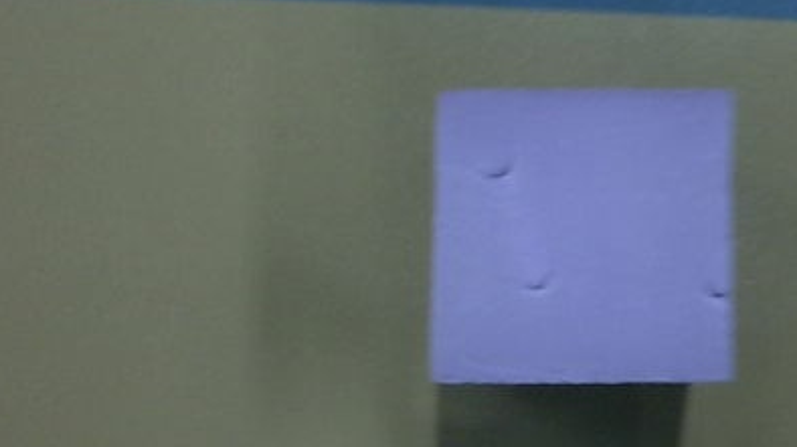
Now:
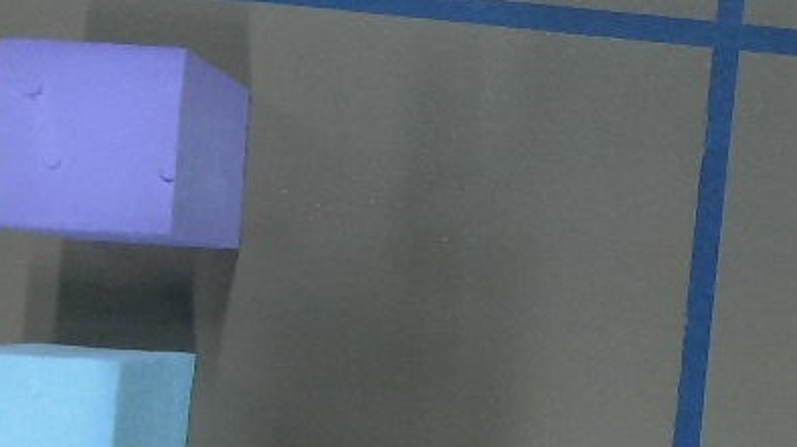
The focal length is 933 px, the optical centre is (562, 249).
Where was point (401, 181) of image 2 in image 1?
hidden
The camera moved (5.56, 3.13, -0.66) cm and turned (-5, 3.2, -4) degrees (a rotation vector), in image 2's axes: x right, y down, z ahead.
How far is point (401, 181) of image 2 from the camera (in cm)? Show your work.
Match in image 1: hidden, so can't triangulate
Depth ≈ 35.2 cm
